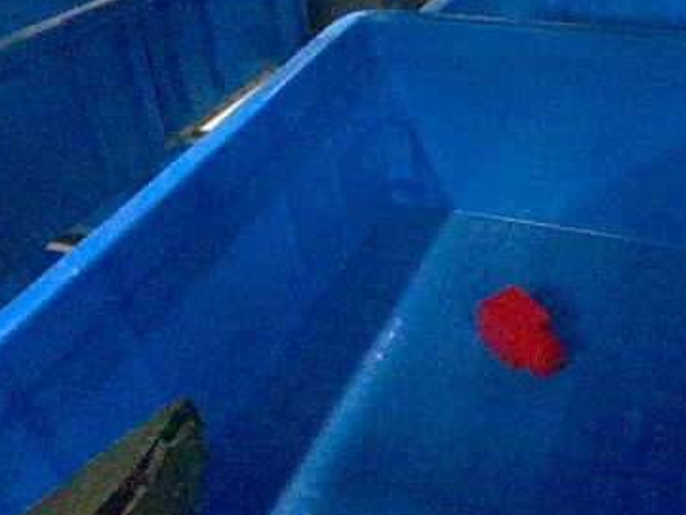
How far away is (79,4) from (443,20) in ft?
1.32

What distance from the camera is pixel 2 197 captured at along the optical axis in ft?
2.12

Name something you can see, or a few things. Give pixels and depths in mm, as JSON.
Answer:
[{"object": "block", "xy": [517, 330], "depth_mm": 462}]

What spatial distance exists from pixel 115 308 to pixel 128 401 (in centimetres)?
5.1

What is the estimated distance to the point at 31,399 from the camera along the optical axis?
13.21 inches

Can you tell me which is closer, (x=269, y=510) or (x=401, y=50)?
(x=269, y=510)

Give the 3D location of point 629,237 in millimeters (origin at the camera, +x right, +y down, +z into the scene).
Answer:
(215, -15, 549)

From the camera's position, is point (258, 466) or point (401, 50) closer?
point (258, 466)

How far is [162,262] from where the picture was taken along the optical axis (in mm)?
393

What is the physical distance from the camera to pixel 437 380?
485 mm

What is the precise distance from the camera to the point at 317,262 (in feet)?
1.78

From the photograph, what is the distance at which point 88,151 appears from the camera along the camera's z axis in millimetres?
720

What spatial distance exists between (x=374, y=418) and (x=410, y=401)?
25 mm

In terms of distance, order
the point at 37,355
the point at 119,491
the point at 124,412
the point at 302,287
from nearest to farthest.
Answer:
the point at 119,491
the point at 37,355
the point at 124,412
the point at 302,287

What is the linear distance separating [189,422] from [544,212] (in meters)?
0.51

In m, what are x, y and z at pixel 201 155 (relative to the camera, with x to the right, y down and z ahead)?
(-0.073, -0.054, 0.415)

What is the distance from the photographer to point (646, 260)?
1.739ft

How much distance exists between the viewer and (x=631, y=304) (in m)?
0.50
